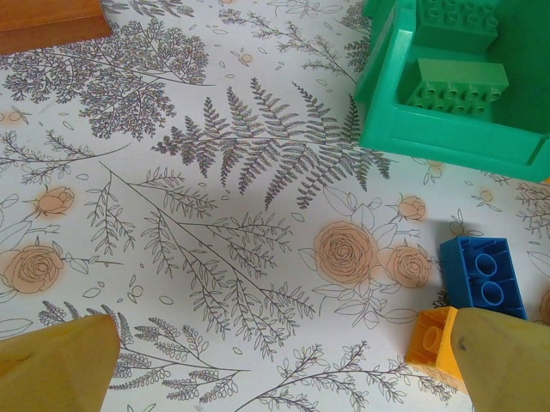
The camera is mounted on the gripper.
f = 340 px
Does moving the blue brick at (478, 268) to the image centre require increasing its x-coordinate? no
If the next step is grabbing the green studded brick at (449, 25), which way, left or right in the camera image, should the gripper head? right
